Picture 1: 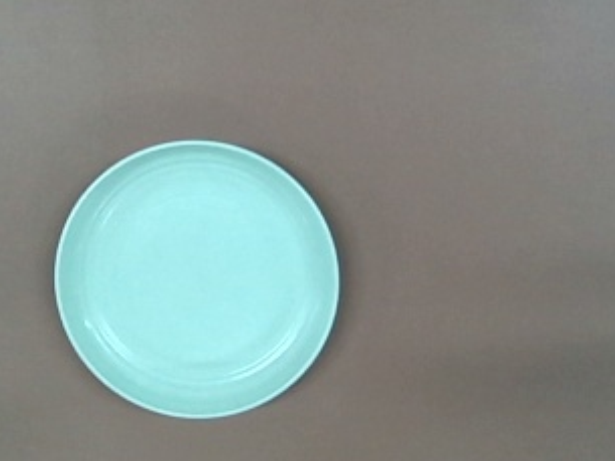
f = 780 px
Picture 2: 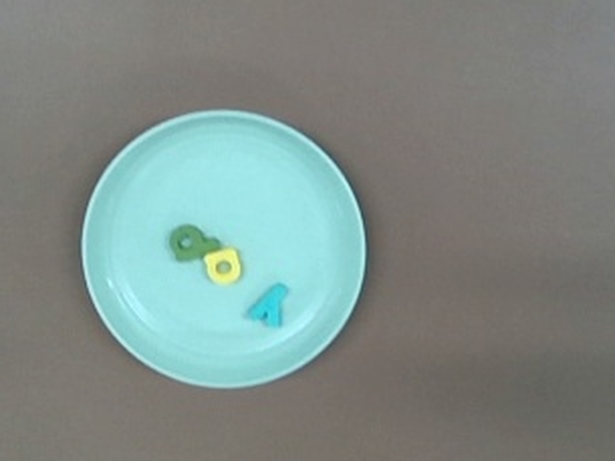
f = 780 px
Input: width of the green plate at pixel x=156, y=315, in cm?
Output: 20.0cm, roughly.
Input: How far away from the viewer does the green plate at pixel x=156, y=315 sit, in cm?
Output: Close to 57.5cm.
